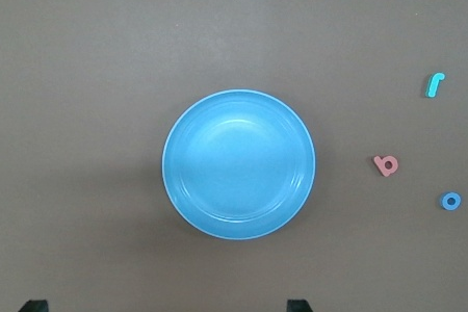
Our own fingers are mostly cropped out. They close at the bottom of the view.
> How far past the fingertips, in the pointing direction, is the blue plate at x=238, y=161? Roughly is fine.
38 centimeters
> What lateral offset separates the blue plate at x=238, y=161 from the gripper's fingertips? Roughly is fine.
right 7 centimeters
